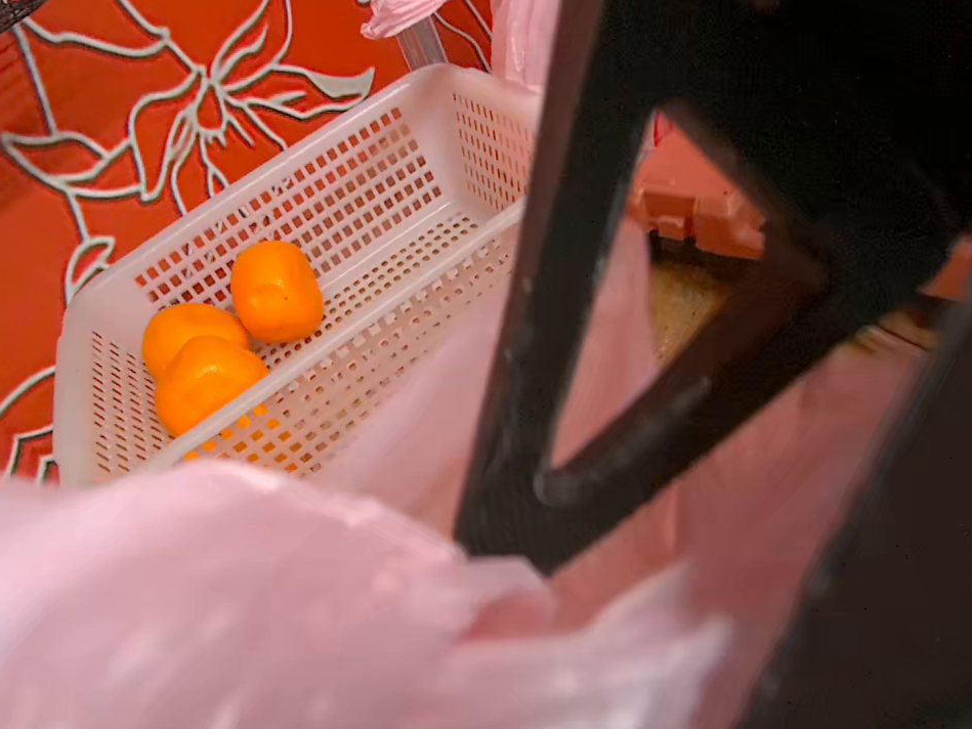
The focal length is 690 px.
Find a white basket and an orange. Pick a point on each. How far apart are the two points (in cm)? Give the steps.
White basket: at (397, 194), depth ≈ 59.5 cm
Orange: at (275, 288), depth ≈ 50.5 cm
Gap across the image ≈ 11.7 cm
Depth gap = 59.5 - 50.5 = 9.0 cm
Total distance = √(gap across the image² + depth gap²) = √(11.7² + 9.0²) = 14.8 cm
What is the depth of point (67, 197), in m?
0.571
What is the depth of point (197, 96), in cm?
64.8
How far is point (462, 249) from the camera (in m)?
0.368
